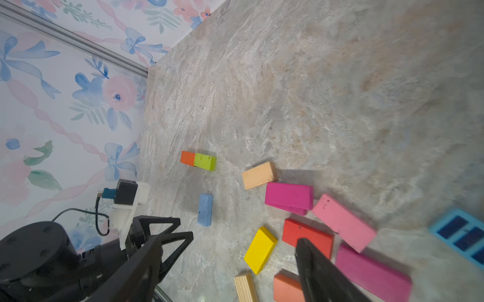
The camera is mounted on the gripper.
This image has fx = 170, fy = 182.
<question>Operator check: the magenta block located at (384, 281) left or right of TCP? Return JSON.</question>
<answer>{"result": "right"}</answer>
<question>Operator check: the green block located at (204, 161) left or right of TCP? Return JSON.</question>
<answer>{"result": "left"}</answer>
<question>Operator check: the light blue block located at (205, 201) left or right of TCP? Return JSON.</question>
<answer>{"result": "left"}</answer>
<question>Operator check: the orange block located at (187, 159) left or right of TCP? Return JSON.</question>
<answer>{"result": "left"}</answer>
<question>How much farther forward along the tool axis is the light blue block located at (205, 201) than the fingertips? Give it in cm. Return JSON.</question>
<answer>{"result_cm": 21.7}</answer>
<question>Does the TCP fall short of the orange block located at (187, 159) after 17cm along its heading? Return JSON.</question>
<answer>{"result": true}</answer>
